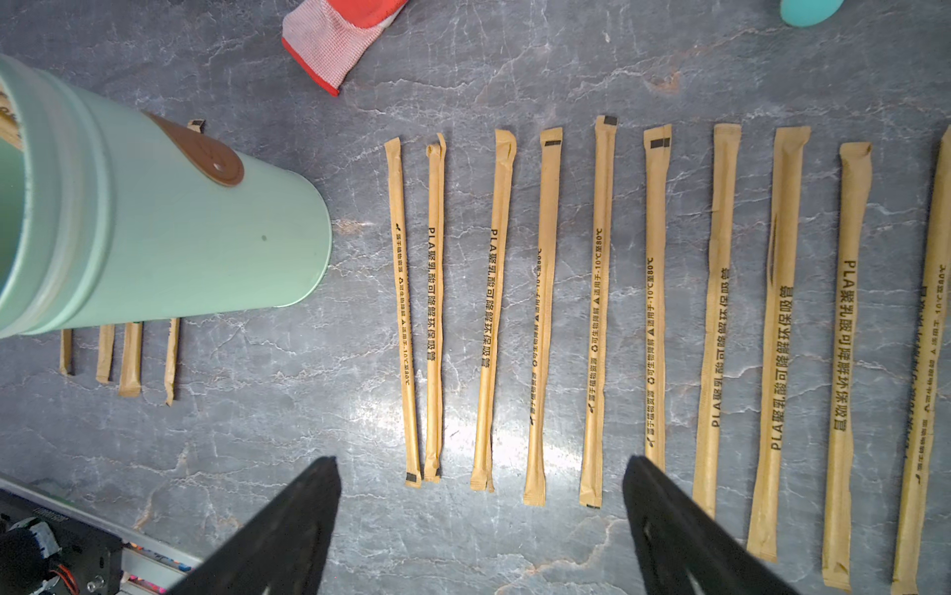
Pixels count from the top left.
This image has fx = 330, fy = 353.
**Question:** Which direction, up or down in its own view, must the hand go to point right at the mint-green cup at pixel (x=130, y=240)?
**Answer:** Up

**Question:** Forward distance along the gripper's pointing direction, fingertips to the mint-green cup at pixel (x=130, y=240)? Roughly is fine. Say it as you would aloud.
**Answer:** Seven centimetres

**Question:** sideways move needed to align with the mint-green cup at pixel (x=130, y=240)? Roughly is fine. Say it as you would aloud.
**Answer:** Left: fifteen centimetres

